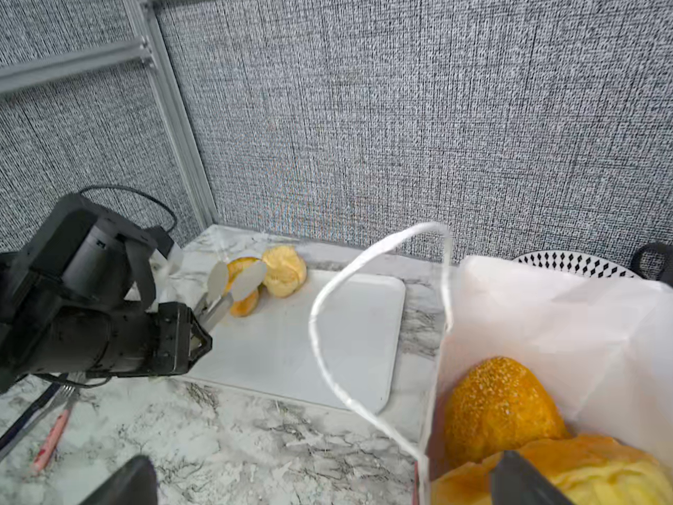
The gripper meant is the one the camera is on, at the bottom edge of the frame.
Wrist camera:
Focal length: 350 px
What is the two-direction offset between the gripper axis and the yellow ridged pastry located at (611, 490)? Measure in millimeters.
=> right by 151 millimeters / down by 89 millimeters
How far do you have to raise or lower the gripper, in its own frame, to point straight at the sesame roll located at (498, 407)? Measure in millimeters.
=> down by 113 millimeters
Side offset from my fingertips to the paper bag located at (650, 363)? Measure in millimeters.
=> right by 198 millimeters
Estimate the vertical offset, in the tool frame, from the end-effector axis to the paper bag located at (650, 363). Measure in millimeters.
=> down by 52 millimeters
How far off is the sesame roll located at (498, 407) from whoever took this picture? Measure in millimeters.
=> 265 millimeters
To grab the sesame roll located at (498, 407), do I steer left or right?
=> right
